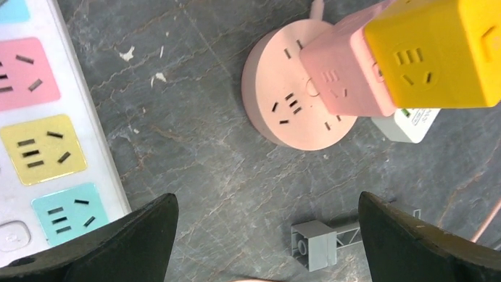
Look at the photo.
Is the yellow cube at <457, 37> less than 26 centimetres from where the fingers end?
yes

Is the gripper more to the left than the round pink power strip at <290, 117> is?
yes

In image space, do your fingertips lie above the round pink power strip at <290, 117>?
no

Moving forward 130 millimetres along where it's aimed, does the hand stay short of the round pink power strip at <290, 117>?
no

